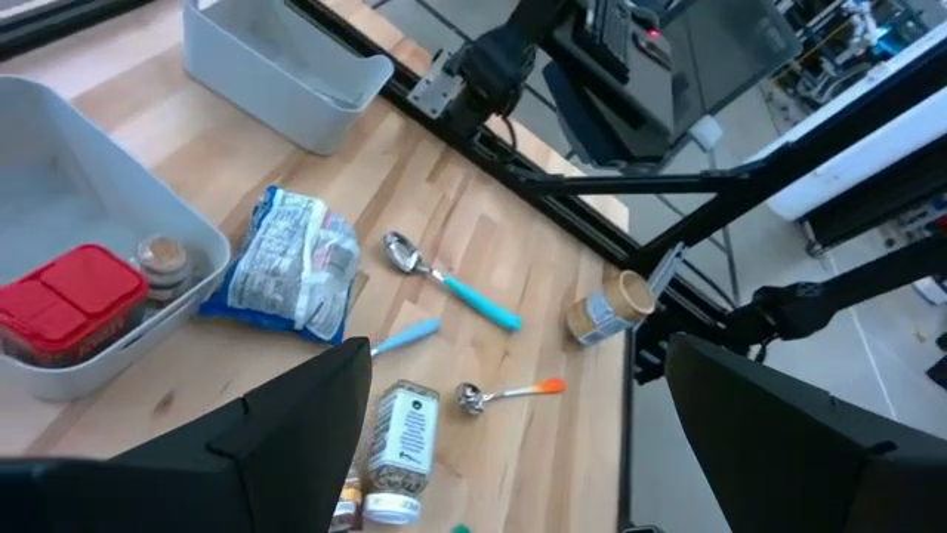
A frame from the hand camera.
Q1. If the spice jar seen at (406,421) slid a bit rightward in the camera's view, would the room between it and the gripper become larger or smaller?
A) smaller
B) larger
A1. A

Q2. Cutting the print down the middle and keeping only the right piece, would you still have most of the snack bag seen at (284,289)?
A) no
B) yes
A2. A

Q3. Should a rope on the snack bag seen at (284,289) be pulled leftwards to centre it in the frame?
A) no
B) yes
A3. A

